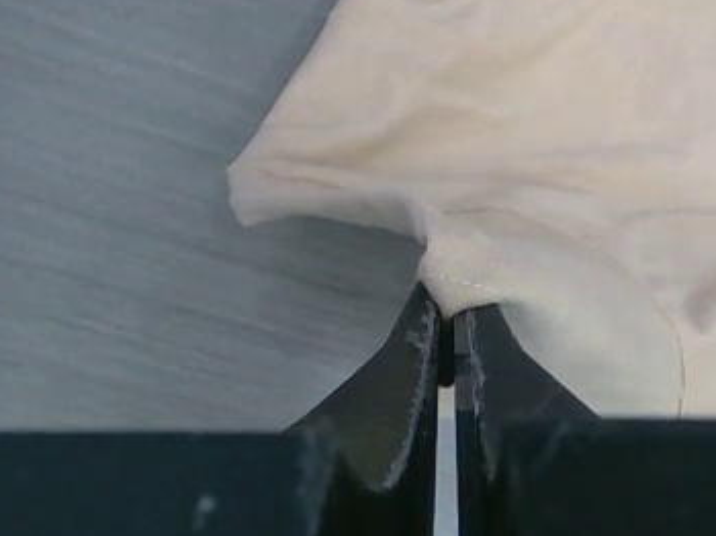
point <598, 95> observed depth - 36.2 cm
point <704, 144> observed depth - 36.4 cm
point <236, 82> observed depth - 34.9 cm
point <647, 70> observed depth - 36.4 cm
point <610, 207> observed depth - 35.8 cm
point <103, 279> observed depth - 33.9 cm
